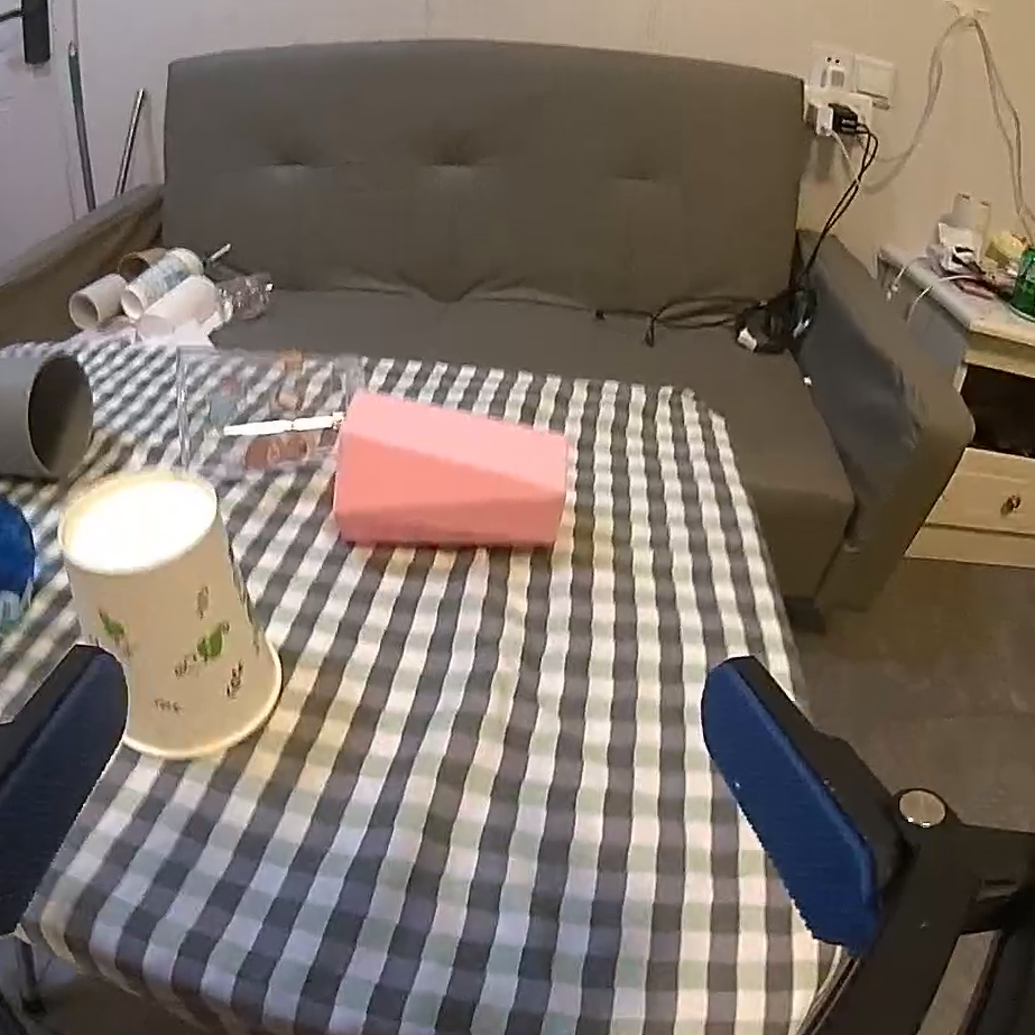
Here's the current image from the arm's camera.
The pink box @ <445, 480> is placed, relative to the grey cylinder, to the right in this shot.
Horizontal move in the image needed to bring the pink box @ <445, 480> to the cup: left.
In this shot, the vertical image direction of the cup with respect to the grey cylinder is down.
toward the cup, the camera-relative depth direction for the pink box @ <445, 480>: closer
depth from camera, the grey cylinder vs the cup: farther
